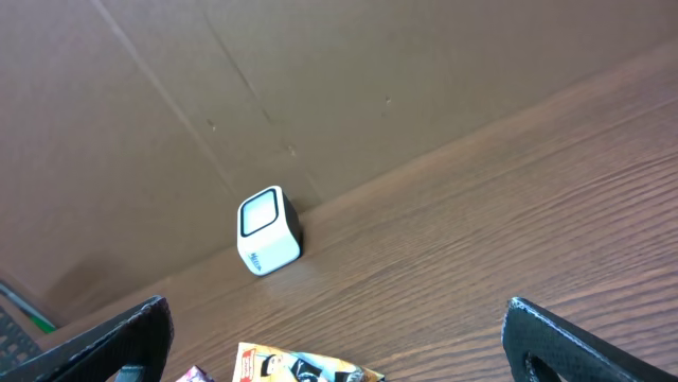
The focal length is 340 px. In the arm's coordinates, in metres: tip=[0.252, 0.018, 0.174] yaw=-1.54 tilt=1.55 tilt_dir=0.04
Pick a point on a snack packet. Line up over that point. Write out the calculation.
Snack packet: at (267, 364)
Going straight down, the gripper lands: below the picture
Gap right in the picture ≈ -0.137 m
Gap up in the picture ≈ 0.120 m
Picture right, in the arm's axes = (cos(yaw), sin(yaw)) = (cos(-1.54), sin(-1.54)) = (0.031, -1.000)
Picture up, in the arm's axes = (-sin(yaw), cos(yaw)) = (1.000, 0.031)
Move = gap right × picture right + gap up × picture up = -0.137 × (0.031, -1.000) + 0.120 × (1.000, 0.031) = (0.116, 0.141) m
Target = tip + move = (0.252, 0.018) + (0.116, 0.141) = (0.368, 0.159) m
Distance to move = √(0.116² + 0.141²) = 0.183 m
Lined up to begin with (within 0.02 m)? 0.183 ≥ 0.02, so no
